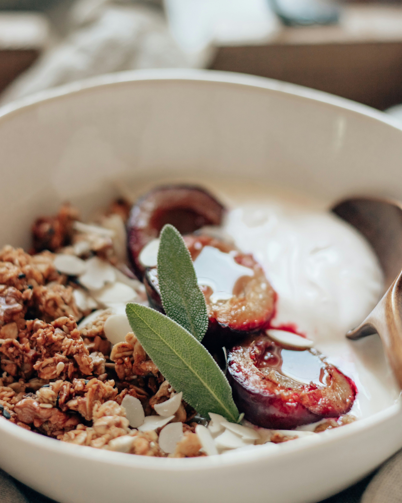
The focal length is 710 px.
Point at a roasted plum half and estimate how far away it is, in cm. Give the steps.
Pixel: (225, 285)
Opposite edges: (150, 268), (272, 313)
Span in the image = sqrt((272 - 150)**2 + (313 - 268)**2) = 130 px
True span ~ 4.3 cm
Distance = focal length * true span / span in the image = 710 * 4.3 / 130 = 23.5 cm
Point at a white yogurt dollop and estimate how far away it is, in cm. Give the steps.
Pixel: (310, 266)
Opposite edges: (241, 206), (365, 316)
Span in the image = sqrt((365 - 241)**2 + (316 - 206)**2) = 166 px
True span ~ 5.9 cm
Distance = focal length * true span / span in the image = 710 * 5.9 / 166 = 25.2 cm
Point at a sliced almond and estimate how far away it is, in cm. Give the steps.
Pixel: (289, 339)
Opposite edges: (266, 332), (312, 346)
Span in the image = sqrt((312 - 266)**2 + (346 - 332)**2) = 48 px
True span ~ 1.6 cm
Distance = focal length * true span / span in the image = 710 * 1.6 / 48 = 23.7 cm
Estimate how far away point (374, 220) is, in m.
0.263
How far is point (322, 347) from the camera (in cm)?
22.9
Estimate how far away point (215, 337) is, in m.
0.220
